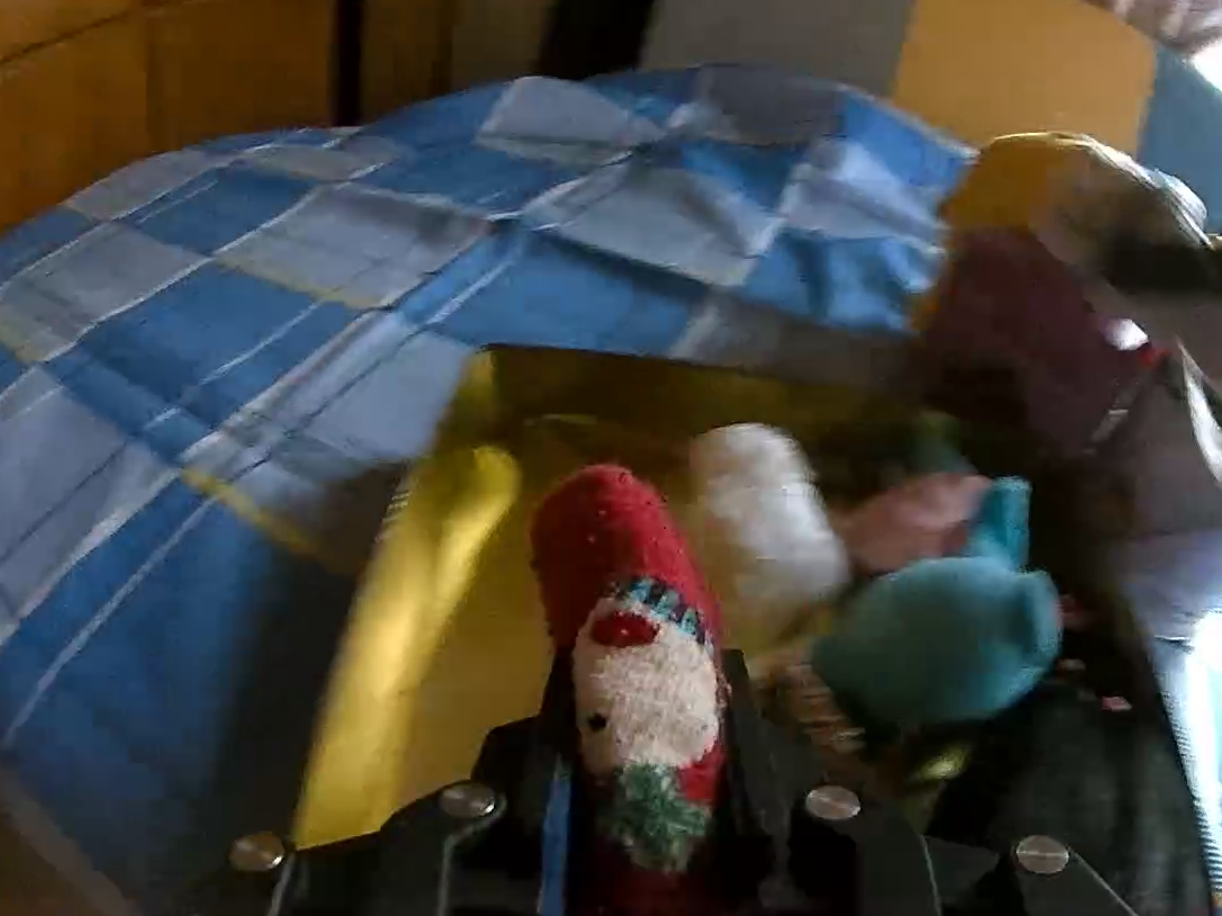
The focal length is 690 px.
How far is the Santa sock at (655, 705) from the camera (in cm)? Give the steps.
Real size ≈ 2.1 cm
Endpoints: (576, 713), (721, 699)
Size in the image = √((721 − 576)² + (713 − 699)²) = 146 px
Distance from the camera = focal length × real size / size in the image = 690 × 2.1 / 146 = 9.9 cm
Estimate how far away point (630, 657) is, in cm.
9.7
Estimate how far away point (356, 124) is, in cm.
99.7
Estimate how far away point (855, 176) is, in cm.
57.1
